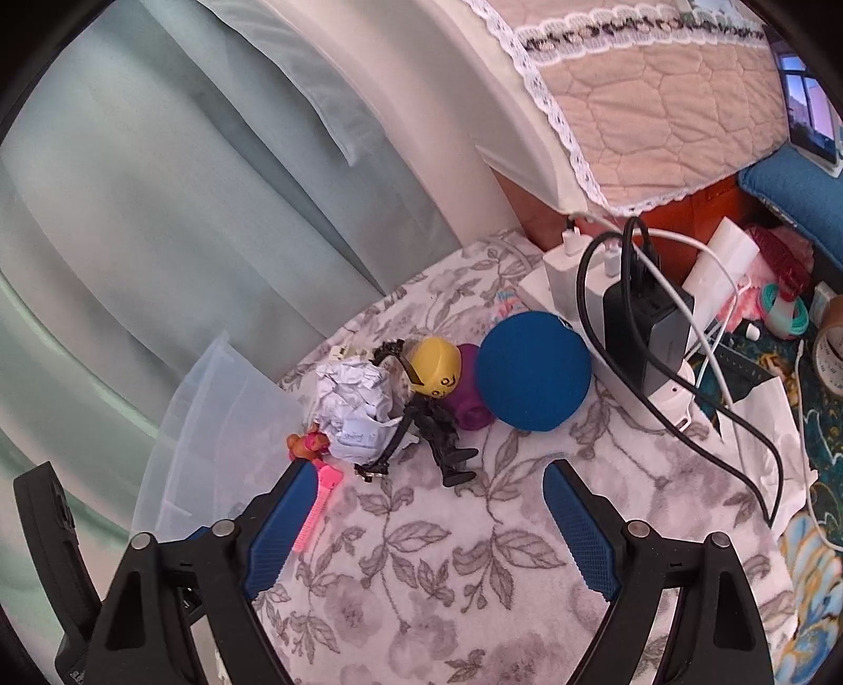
Do you know how wide the blue foam ball is? I need it in meters. Leave out the unit.
Answer: 0.076
I'd like the distance from the camera to the blue foam ball. I need it in meters. Leave out the unit.
Answer: 0.181
What's the distance from my viewpoint to the floral cloth seen at (x=420, y=581)? I need it in meters. Leave out the unit.
Answer: 0.210
